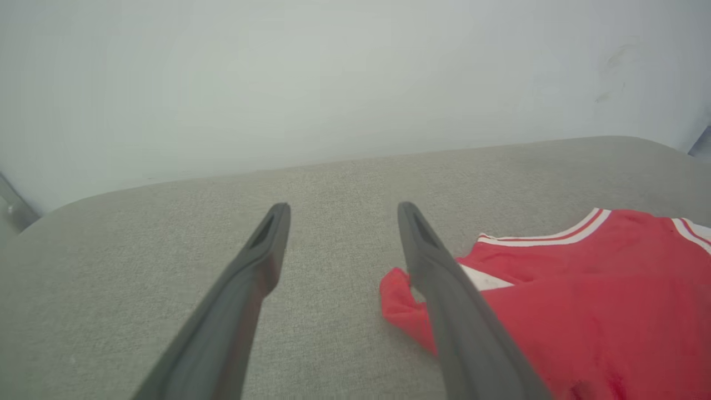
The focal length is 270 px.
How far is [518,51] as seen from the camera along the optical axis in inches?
22.20

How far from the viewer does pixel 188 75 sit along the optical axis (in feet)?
1.604

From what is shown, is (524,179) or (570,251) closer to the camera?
(570,251)

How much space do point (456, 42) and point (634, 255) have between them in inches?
18.36

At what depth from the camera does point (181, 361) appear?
2.06 inches

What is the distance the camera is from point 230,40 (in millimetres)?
470

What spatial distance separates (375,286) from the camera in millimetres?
239

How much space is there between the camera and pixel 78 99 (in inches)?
18.81

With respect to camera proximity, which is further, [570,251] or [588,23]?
[588,23]

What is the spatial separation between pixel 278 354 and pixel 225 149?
489 millimetres

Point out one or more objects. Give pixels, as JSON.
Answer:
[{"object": "garment", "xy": [599, 300]}]

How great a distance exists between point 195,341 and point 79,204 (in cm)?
49.0

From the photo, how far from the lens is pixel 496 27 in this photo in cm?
53.0

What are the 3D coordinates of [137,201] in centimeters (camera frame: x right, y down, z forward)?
(-29.8, 1.5, 36.8)

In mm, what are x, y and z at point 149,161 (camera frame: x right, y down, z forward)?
(-434, -63, 570)

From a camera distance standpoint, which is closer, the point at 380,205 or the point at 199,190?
the point at 380,205

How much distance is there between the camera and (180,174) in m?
0.596

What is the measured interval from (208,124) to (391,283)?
50.3cm
